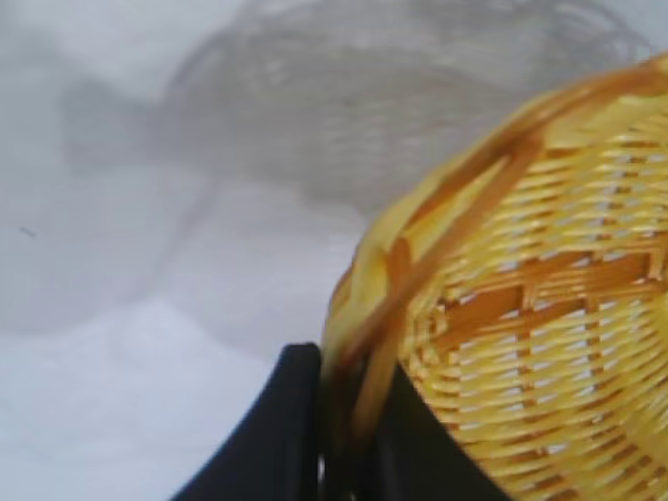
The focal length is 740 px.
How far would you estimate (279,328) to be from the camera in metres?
0.238

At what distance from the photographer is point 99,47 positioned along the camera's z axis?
0.187 meters

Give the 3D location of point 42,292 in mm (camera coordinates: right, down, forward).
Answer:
(-80, 12, 204)

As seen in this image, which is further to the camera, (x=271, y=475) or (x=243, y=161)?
(x=243, y=161)

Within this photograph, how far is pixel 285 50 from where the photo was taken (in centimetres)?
20.6

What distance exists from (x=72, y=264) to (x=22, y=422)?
0.050 meters

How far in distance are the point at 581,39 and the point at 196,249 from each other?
141mm

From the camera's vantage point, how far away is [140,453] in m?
0.234

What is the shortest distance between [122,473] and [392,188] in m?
0.123

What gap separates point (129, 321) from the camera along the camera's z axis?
0.712 feet

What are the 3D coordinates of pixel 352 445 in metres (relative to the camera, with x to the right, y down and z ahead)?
(0.003, 0.026, 0.101)

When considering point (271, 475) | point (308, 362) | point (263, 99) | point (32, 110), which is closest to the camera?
point (271, 475)

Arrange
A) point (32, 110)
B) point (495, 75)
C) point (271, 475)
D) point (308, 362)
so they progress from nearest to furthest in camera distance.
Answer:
point (271, 475), point (308, 362), point (32, 110), point (495, 75)

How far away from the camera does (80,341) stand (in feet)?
0.701

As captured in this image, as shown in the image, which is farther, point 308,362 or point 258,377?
point 258,377

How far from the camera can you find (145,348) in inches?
8.75

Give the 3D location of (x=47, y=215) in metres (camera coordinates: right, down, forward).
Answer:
(-0.076, -0.009, 0.198)

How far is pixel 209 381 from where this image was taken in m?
0.235

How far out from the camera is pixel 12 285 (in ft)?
0.658

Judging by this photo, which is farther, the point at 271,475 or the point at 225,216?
the point at 225,216

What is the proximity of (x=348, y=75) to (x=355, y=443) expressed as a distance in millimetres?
139

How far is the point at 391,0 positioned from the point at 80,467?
167 millimetres
